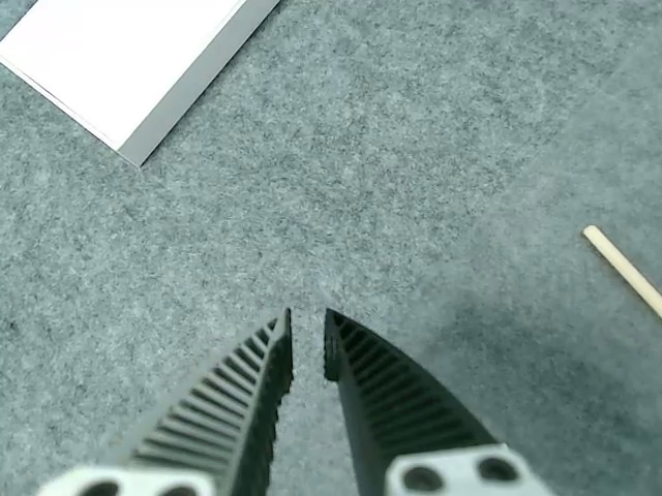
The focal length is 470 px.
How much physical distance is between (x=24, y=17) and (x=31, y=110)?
49mm

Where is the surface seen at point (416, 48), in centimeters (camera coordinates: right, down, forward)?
(4.5, -10.4, 24.3)

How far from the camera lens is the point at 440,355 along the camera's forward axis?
20.9cm

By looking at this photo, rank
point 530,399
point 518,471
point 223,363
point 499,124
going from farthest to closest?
point 499,124 > point 530,399 > point 223,363 > point 518,471

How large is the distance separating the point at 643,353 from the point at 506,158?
10.4 centimetres

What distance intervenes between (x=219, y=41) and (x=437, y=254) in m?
0.155

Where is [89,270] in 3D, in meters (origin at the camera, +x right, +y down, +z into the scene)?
(-0.123, 0.011, 0.239)

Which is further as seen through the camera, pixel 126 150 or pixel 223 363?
pixel 126 150

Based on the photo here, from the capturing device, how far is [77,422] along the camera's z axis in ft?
0.732

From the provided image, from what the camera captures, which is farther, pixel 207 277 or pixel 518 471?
pixel 207 277

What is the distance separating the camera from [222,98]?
0.251 meters

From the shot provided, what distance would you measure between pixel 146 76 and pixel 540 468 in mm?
257

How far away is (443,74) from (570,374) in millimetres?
154

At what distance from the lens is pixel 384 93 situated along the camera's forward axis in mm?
240

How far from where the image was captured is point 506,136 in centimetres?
22.7

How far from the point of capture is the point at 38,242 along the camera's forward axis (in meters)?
0.246

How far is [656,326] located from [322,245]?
15.0 centimetres

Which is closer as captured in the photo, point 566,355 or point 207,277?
point 566,355

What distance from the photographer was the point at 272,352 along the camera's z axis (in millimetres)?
107

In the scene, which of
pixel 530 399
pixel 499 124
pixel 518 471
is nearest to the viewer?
pixel 518 471

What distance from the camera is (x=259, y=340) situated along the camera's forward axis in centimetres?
11.2

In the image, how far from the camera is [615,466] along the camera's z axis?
0.191m

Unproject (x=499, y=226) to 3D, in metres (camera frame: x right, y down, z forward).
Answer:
(0.079, -0.010, 0.218)
